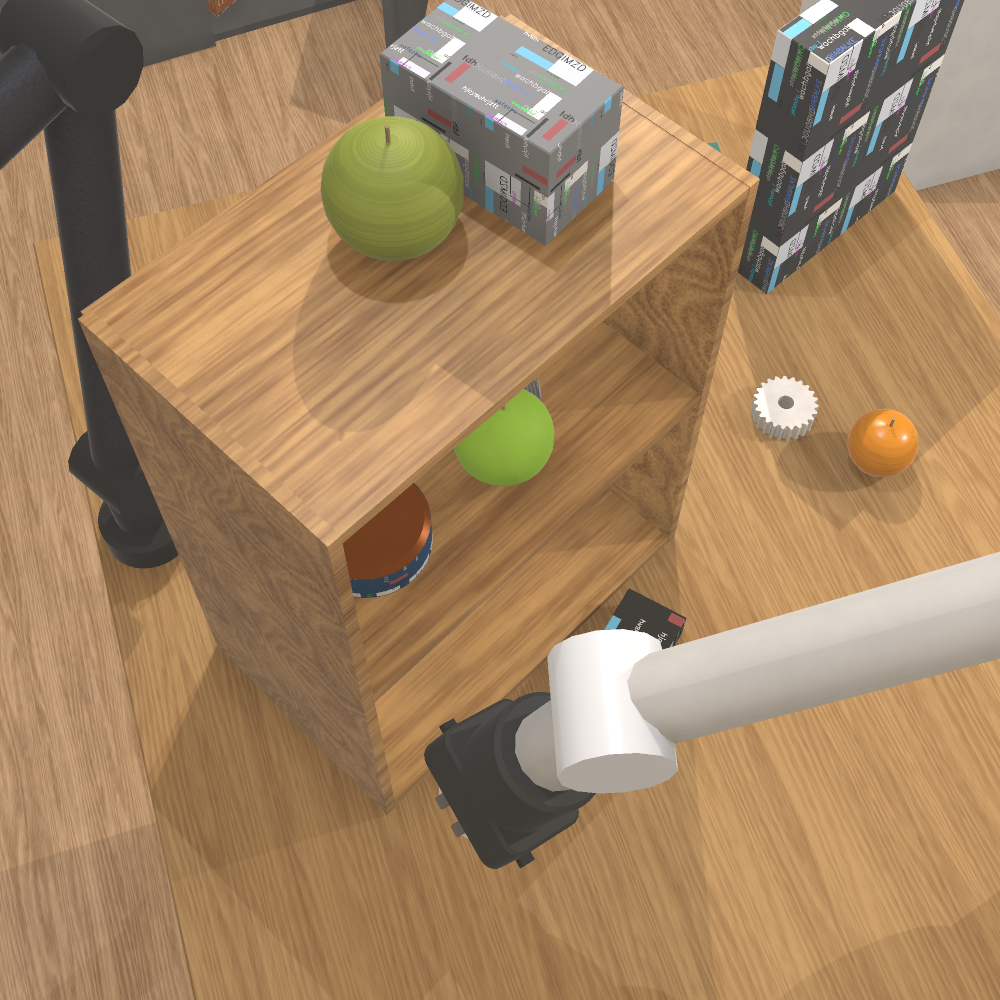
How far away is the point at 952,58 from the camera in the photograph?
2126mm

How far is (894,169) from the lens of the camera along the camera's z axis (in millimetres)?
1325

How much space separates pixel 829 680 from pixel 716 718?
0.200 ft

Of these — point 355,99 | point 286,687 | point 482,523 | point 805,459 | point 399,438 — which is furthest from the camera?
point 355,99

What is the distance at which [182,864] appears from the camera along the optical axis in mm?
1025

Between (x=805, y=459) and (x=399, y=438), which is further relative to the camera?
(x=805, y=459)

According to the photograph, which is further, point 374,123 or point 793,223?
point 793,223

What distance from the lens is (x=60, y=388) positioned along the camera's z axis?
85.77 inches

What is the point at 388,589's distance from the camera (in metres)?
0.883

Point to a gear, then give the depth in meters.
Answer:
(775, 404), 1.215 meters

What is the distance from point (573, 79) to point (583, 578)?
50.1 cm

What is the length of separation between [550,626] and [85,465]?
15.42 inches

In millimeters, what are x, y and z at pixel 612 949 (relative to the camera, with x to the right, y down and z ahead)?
(82, 329, 995)

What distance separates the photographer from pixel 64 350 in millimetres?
1266

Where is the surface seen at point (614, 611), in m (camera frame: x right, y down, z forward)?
(0.095, 0.093, 1.132)

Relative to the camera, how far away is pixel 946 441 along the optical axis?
1.219 meters

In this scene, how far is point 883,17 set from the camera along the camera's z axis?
1085 millimetres

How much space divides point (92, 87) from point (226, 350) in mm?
184
